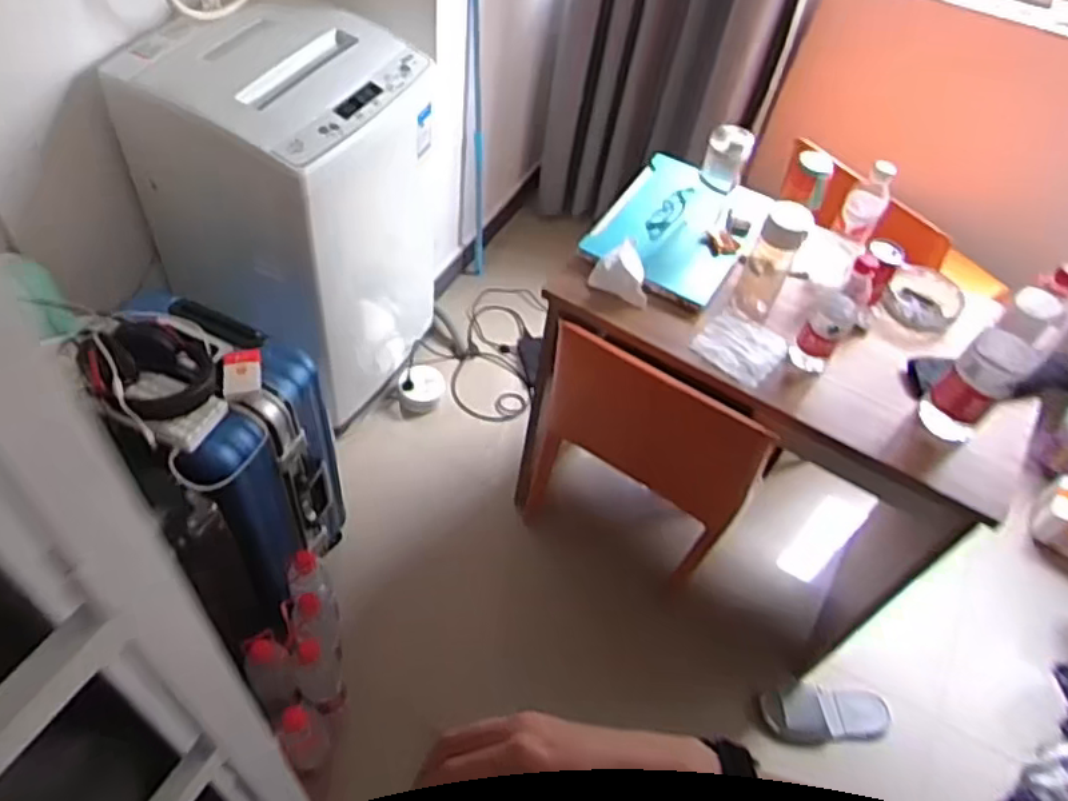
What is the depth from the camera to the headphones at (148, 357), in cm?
127.4
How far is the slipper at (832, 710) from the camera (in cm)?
170.1
